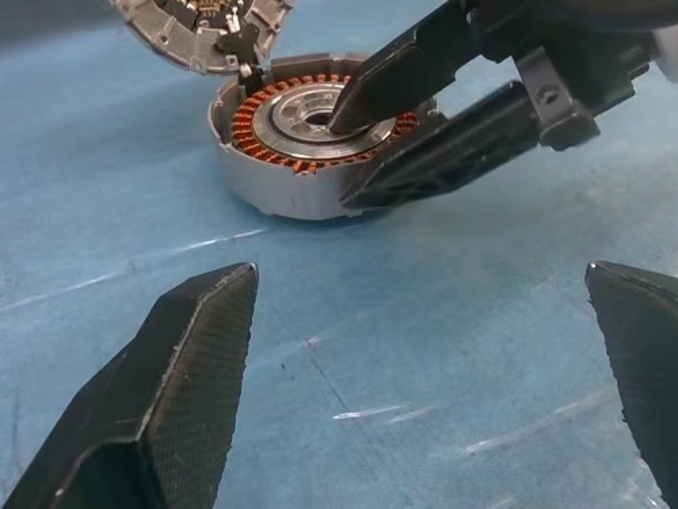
Operator: Tell me the distance from the viewpoint to the housing at (284, 179). Use a full sentence.
Robot: The range from the camera to the housing at (284, 179) is 20.5 centimeters.
Operator: Work out how much farther point (496, 454) lies from the camera than point (658, 435) does. Use a full sentence.
Robot: The range offset of point (496, 454) beyond point (658, 435) is 6.8 centimeters.
Operator: How far is it from the housing at (284, 179) over to point (496, 454)? Use a full sentence.
Robot: The segment joining the housing at (284, 179) and point (496, 454) has a length of 12.1 centimeters.
Operator: Would you say point (536, 8) or point (578, 44) is farther from the camera? Use a full sentence.
Robot: Of point (536, 8) and point (578, 44), the one with the larger depth is point (578, 44).
Operator: Quick one: point (31, 182) or point (278, 273), which is farther out from the camera? Use a full sentence.
Robot: Checking point (278, 273) against point (31, 182), the farther from the camera turns out to be point (31, 182).
Operator: Give the depth of point (669, 152) relative to the camera. Use a full sentence.
Robot: Point (669, 152) has a depth from the camera of 25.5 centimeters.
